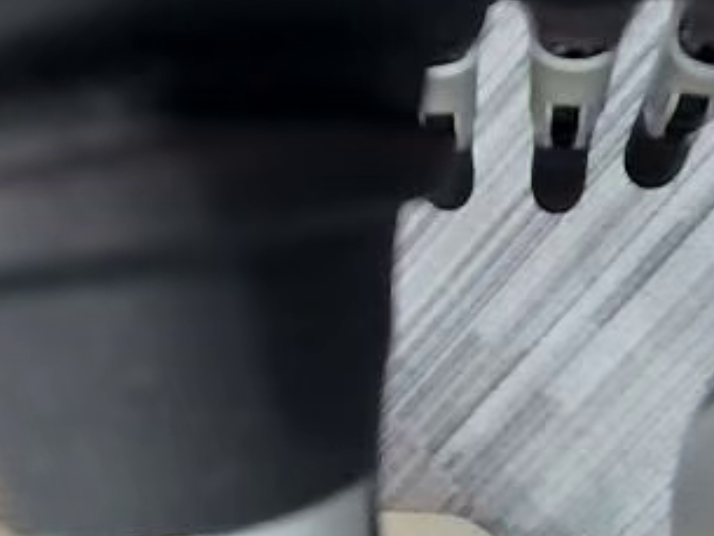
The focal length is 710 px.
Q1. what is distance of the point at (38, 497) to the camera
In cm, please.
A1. roughly 6.1 cm

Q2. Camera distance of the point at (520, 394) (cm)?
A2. roughly 61.1 cm

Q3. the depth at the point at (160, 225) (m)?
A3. roughly 0.052 m

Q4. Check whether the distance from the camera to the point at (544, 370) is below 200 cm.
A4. yes

